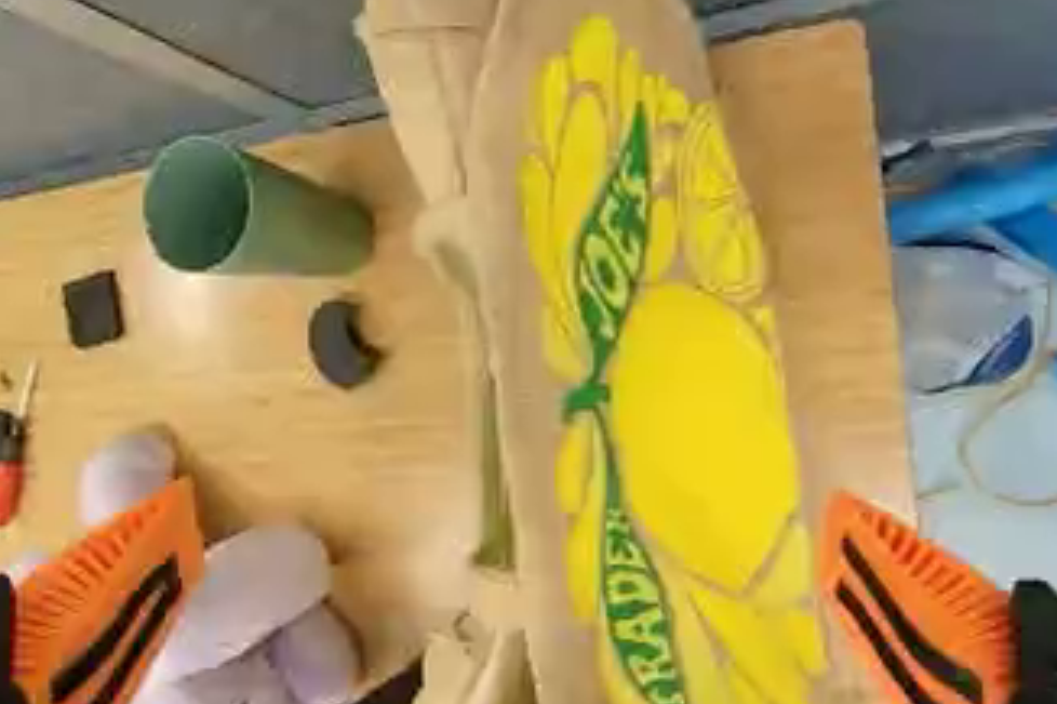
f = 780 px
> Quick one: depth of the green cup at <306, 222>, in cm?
approximately 55.5 centimeters
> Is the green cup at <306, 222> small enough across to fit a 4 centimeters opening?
no
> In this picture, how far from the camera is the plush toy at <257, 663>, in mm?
approximately 565 millimeters
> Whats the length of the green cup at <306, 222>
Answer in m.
approximately 0.168 meters
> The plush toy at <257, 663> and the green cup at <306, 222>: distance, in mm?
approximately 323 millimeters
